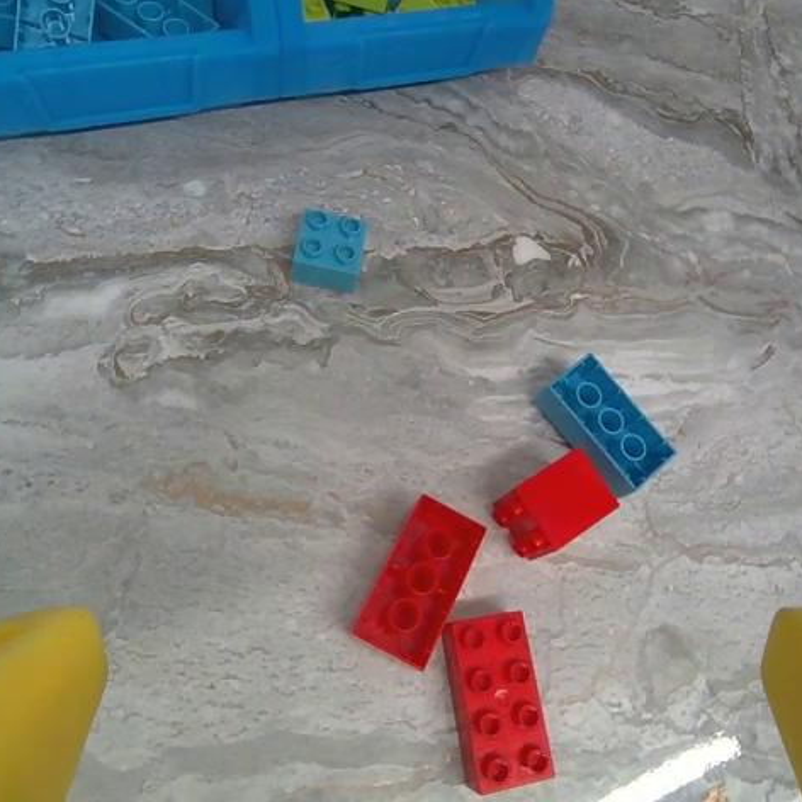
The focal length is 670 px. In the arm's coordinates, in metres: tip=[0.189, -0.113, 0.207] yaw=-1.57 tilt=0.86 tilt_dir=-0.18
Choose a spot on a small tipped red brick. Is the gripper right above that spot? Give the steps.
Small tipped red brick: at (554, 502)
Going straight down, the gripper lands at: (330, 664)
Gap right in the image ≈ 0.090 m
Gap up in the image ≈ 0.065 m
Image right, in the arm's axes = (cos(yaw), sin(yaw)) = (cos(-1.57), sin(-1.57)) = (0.001, -1.000)
Image up, in the arm's axes = (-sin(yaw), cos(yaw)) = (1.000, 0.001)
Move = gap right · image right + gap up · image up = 0.090 · (0.001, -1.000) + 0.065 · (1.000, 0.001) = (0.065, -0.090) m
Target = tip + move = (0.189, -0.113) + (0.065, -0.090) = (0.254, -0.203) m
Length of the move = √(0.065² + (-0.090)²) = 0.111 m
Lined up (within 0.02 m)? 0.111 ≥ 0.02, so no
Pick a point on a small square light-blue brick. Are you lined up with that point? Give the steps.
Small square light-blue brick: at (332, 250)
Going straight down, the gripper lands at: (330, 664)
Gap right in the image ≈ -0.012 m
Gap up in the image ≈ 0.184 m
Image right, in the arm's axes = (cos(yaw), sin(yaw)) = (cos(-1.57), sin(-1.57)) = (0.001, -1.000)
Image up, in the arm's axes = (-sin(yaw), cos(yaw)) = (1.000, 0.001)
Move = gap right · image right + gap up · image up = -0.012 · (0.001, -1.000) + 0.184 · (1.000, 0.001) = (0.184, 0.012) m
Target = tip + move = (0.189, -0.113) + (0.184, 0.012) = (0.373, -0.101) m
Length of the move = √(0.184² + 0.012²) = 0.184 m
Lined up (within 0.02 m)? 0.184 ≥ 0.02, so no
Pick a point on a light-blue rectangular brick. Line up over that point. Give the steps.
Light-blue rectangular brick: at (605, 425)
Going straight down, the gripper lands at: (330, 664)
Gap right in the image ≈ 0.126 m
Gap up in the image ≈ 0.109 m
Image right, in the arm's axes = (cos(yaw), sin(yaw)) = (cos(-1.57), sin(-1.57)) = (0.001, -1.000)
Image up, in the arm's axes = (-sin(yaw), cos(yaw)) = (1.000, 0.001)
Move = gap right · image right + gap up · image up = 0.126 · (0.001, -1.000) + 0.109 · (1.000, 0.001) = (0.109, -0.126) m
Target = tip + move = (0.189, -0.113) + (0.109, -0.126) = (0.298, -0.239) m
Length of the move = √(0.109² + (-0.126)²) = 0.167 m
Already lined up (within 0.02 m)? 0.167 ≥ 0.02, so no
